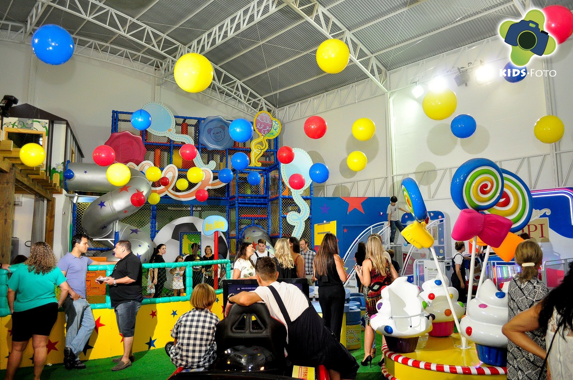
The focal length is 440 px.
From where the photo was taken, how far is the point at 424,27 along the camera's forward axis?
11.4m

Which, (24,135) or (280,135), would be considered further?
(280,135)

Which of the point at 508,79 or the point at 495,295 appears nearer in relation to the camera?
the point at 495,295

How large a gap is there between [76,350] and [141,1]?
10.00 m

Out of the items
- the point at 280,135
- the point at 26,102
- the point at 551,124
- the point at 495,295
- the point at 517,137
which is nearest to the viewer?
the point at 495,295

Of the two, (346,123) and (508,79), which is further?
(346,123)

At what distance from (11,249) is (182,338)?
602 centimetres

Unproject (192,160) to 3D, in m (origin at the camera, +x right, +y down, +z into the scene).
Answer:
(-3.09, -0.96, 14.46)

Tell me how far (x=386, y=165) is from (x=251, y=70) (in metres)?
5.70

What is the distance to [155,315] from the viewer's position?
5852mm

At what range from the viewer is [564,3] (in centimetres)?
977

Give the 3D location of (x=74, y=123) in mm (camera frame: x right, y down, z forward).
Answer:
(-6707, -2098, 13945)

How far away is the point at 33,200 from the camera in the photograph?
318 inches

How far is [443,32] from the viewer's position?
11.4 metres

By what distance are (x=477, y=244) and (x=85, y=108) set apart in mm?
12637

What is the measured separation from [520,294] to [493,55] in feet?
32.4

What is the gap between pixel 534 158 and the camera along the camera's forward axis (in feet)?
33.5

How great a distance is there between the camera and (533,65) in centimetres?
1026

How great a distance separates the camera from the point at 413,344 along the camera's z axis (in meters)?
4.32

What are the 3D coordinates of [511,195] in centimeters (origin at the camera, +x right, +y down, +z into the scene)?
(224, 5, 439)

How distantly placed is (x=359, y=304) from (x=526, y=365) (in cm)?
395

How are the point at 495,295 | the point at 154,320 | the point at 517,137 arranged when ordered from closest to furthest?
the point at 495,295, the point at 154,320, the point at 517,137

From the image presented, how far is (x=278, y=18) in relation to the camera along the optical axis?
12.1m
